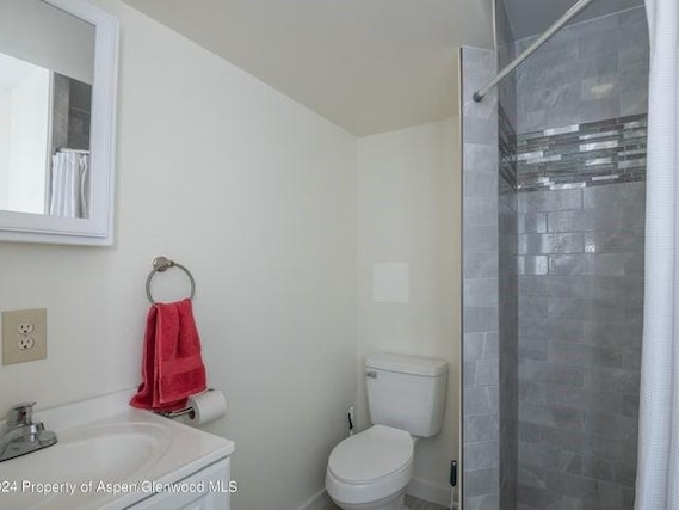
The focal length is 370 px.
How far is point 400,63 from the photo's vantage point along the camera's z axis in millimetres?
1626

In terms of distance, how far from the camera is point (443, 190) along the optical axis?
7.18 feet

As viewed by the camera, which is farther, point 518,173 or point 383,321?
point 383,321

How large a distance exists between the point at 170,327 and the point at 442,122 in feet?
6.03

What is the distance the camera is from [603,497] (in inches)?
64.2

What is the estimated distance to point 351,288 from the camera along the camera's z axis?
242 centimetres

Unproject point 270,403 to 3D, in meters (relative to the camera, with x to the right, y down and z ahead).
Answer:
(-0.33, 0.71, 1.78)

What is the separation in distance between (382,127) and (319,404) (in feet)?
5.61

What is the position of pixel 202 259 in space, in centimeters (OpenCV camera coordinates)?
(-54, 2, 150)

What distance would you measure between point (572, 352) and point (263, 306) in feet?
4.88

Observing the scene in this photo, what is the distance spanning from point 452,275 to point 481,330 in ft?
2.16

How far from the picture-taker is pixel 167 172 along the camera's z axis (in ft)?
4.56

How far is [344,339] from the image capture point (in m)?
2.33

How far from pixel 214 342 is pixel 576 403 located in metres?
1.68

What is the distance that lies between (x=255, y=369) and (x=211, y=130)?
1.06 m

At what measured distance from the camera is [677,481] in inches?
28.0

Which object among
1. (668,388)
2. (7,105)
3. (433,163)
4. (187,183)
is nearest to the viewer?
(668,388)

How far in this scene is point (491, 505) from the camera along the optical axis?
150 centimetres

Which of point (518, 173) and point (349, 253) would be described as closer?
point (518, 173)

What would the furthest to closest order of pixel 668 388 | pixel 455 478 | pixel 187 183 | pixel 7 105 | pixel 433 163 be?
1. pixel 433 163
2. pixel 455 478
3. pixel 187 183
4. pixel 7 105
5. pixel 668 388

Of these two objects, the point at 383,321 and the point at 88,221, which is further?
the point at 383,321

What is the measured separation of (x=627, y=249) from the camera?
1.59m

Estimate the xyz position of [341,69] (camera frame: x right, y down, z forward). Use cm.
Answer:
(1, -84, 168)
